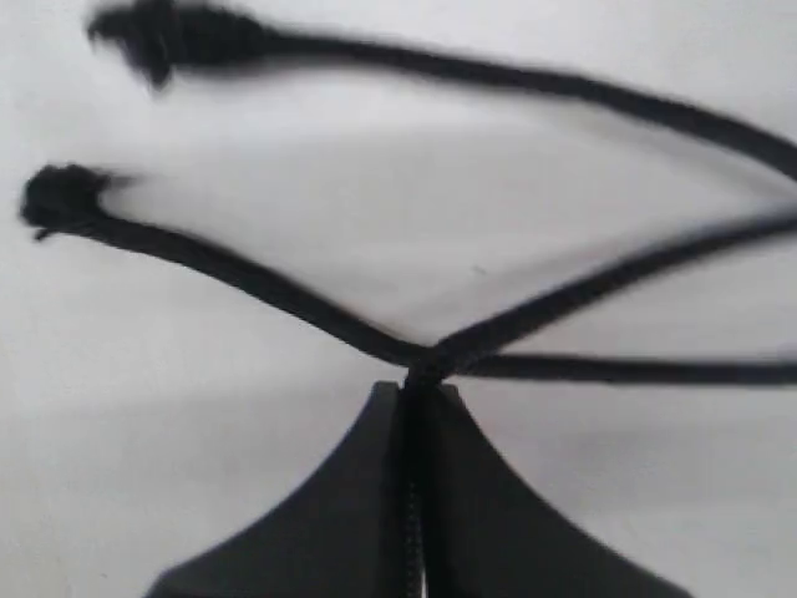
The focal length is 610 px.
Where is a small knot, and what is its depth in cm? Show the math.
Pixel: (62, 193)
Endpoints: (25, 193), (103, 215)
Span in pixels = √((103 - 25)² + (215 - 193)²) = 81 px
Real span ≈ 1.8 cm
Depth = focal length × real span / span in pixels = 610 × 1.8 / 81 = 13.6 cm
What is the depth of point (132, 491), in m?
0.171
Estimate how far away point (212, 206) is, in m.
0.149
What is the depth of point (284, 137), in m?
0.143
